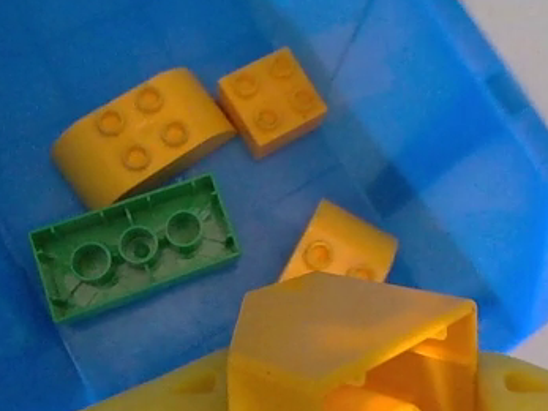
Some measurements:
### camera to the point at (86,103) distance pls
25.2 centimetres

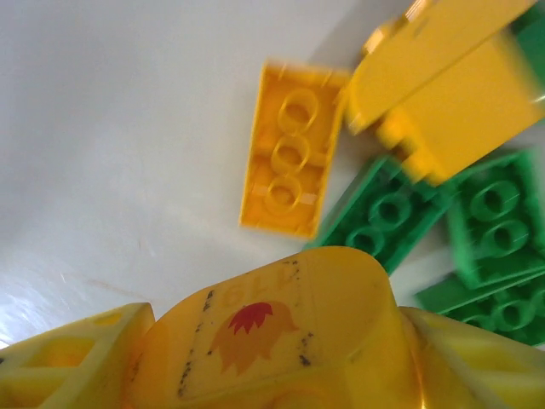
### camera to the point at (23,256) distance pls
17.7 centimetres

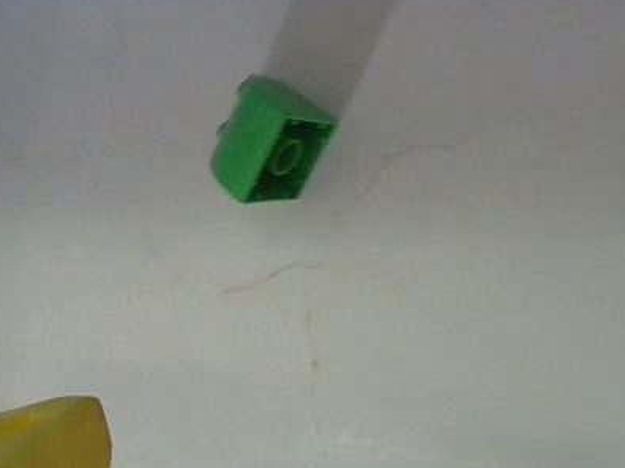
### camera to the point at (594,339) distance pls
16.9 centimetres

